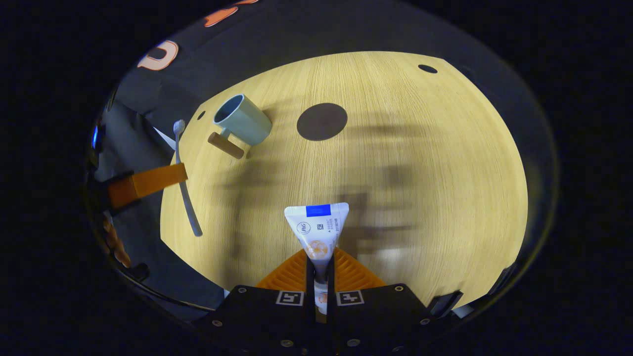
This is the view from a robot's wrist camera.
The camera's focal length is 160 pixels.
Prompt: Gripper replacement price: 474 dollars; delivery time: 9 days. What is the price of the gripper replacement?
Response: The gripper replacement costs 474 dollars.

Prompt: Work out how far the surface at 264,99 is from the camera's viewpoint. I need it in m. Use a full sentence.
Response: The estimated depth of the surface at 264,99 from the camera is 0.35 m.

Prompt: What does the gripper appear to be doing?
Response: It seems to be holding a small white packet or tube over a wooden table, perhaps to move it somewhere.

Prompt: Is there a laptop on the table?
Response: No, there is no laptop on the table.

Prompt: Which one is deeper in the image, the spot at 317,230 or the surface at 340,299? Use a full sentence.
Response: In this photo, of the surface at 340,299 and the spot at 317,230, the more distant one is the spot at 317,230.

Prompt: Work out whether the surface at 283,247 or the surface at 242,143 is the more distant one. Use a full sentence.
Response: Out of the surface at 283,247 and the surface at 242,143, the one further from the camera is the surface at 242,143.

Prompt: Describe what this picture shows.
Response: A wide-angle view shows a gripper with orange fingers holding a white packet or tube with a blue patch, above a light wooden table with a pale blue-green mug and a dark round spot on it.

